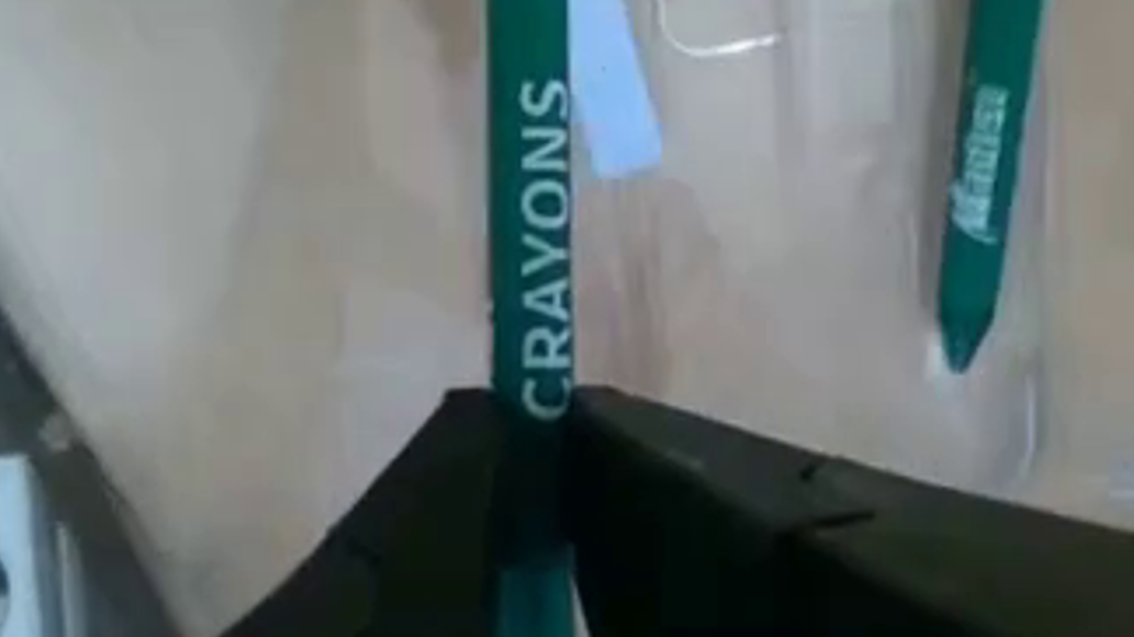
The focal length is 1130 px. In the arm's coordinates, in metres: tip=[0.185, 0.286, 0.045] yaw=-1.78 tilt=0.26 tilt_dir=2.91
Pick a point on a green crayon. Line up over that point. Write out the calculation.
Green crayon: at (526, 145)
Going straight down, the gripper lands at: (553, 436)
Gap right in the picture ≈ -0.003 m
Gap up in the picture ≈ 0.028 m
Picture right, in the arm's axes = (cos(yaw), sin(yaw)) = (cos(-1.78), sin(-1.78)) = (-0.208, -0.978)
Picture up, in the arm's axes = (-sin(yaw), cos(yaw)) = (0.978, -0.208)
Move = gap right · picture right + gap up · picture up = -0.003 · (-0.208, -0.978) + 0.028 · (0.978, -0.208) = (0.028, -0.003) m
New position = tip + move = (0.185, 0.286) + (0.028, -0.003) = (0.213, 0.283) m
Distance to move = √(0.028² + (-0.003)²) = 0.028 m
Lined up to begin with (within 0.02 m)? 0.028 ≥ 0.02, so no
